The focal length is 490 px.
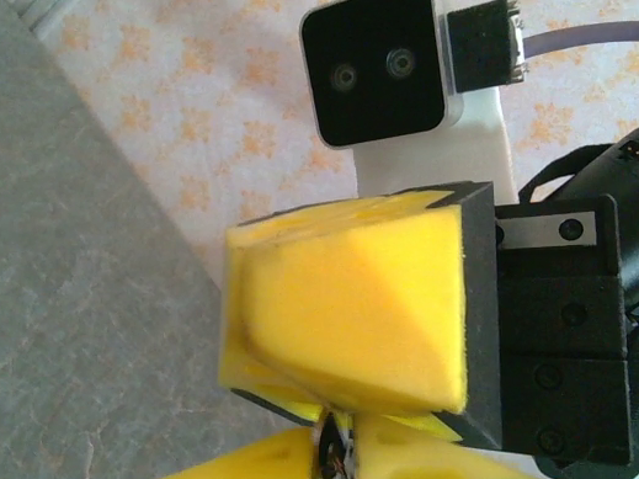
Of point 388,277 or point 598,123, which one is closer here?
point 388,277

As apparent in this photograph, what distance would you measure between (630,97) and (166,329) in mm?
592

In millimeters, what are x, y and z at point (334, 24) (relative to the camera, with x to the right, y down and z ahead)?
(4, -64, 146)

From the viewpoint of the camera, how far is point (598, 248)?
4.95 inches

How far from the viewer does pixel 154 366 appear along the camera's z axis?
18.35 inches

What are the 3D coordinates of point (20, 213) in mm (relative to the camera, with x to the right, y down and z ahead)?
(-274, -23, 446)

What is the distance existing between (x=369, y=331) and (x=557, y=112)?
1.989 ft

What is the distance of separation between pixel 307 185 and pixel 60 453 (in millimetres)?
428

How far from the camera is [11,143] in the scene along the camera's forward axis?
19.50 inches

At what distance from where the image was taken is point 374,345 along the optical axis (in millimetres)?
71

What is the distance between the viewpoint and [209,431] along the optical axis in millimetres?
472

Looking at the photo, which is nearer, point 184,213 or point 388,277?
point 388,277

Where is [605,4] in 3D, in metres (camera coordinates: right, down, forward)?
(0.328, -0.270, 0.556)

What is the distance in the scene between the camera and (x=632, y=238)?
6.83 inches

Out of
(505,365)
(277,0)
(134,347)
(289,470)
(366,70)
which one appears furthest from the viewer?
(277,0)

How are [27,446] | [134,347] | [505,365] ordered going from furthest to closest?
[134,347] → [27,446] → [505,365]

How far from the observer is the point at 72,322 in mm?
417

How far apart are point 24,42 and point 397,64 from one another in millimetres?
670

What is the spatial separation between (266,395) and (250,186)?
60.2 centimetres

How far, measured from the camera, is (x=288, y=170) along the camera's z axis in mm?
664

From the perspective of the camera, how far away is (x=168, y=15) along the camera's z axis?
674mm

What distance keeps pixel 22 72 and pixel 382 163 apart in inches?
23.50

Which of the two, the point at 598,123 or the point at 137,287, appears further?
the point at 598,123
